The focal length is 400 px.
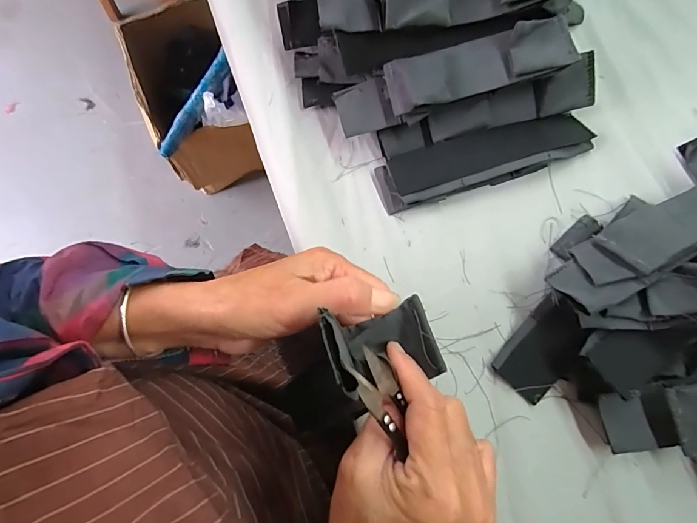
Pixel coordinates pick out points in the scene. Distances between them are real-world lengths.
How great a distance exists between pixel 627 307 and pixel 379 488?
0.742 ft

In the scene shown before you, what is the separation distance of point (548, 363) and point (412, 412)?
17.6 centimetres

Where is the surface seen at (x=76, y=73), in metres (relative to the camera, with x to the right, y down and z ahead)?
(-0.873, -0.603, 1.275)

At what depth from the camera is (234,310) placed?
0.715ft

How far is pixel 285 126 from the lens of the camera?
1.273 feet

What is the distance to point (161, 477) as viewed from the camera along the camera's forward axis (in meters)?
0.199

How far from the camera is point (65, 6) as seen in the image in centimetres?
135.1

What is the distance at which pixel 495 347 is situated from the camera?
0.323 meters

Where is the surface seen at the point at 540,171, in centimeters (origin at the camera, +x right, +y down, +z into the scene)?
(17.7, -8.3, 36.8)

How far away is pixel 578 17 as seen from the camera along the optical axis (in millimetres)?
406

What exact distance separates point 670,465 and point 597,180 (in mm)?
236

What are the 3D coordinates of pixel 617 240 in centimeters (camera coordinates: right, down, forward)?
(20.3, -1.6, 30.1)

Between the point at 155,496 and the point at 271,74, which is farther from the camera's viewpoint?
the point at 271,74

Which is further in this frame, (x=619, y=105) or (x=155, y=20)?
(x=155, y=20)

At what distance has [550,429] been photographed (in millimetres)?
306

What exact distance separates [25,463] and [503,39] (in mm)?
408

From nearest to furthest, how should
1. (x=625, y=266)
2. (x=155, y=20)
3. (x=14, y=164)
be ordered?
(x=625, y=266)
(x=155, y=20)
(x=14, y=164)

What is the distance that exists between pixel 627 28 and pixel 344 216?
13.88 inches

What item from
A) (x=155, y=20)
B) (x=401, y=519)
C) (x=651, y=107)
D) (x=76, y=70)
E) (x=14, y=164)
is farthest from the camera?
(x=14, y=164)

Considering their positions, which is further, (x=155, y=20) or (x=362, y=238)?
(x=155, y=20)

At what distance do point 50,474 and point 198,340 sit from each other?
9.2 cm

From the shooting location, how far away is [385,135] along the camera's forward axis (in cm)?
36.0

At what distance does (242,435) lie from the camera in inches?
12.88
